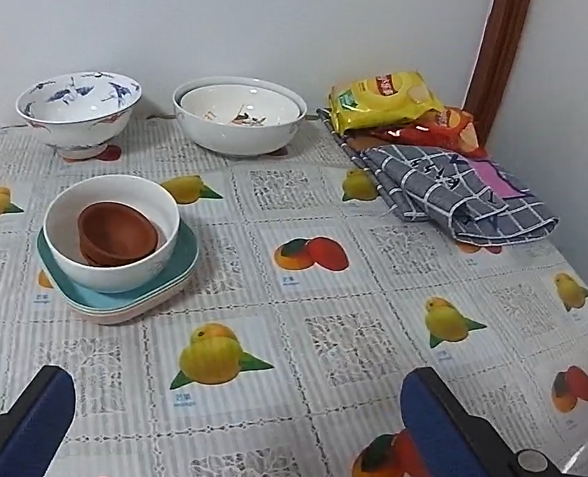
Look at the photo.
Q1. which one closer to camera, pixel 432,242 or pixel 384,363?
A. pixel 432,242 B. pixel 384,363
A1. B. pixel 384,363

Q2. How far into the scene is the teal plates at 175,273, counting from the camera?
A. 0.712 metres B. 1.359 metres C. 0.195 metres D. 0.373 metres
A2. D. 0.373 metres

Q3. At what distance from the camera does pixel 345,116 appear?
A. 0.146 metres B. 0.313 metres C. 0.672 metres D. 1.443 metres
A3. C. 0.672 metres

Q4. Please report the distance between the lens and pixel 227,473.
A. 0.128 metres B. 0.276 metres
A4. B. 0.276 metres

Q5. Guess how far pixel 290,452 is from the lens.
A. 0.299 metres B. 0.072 metres C. 0.186 metres D. 0.116 metres
A5. A. 0.299 metres

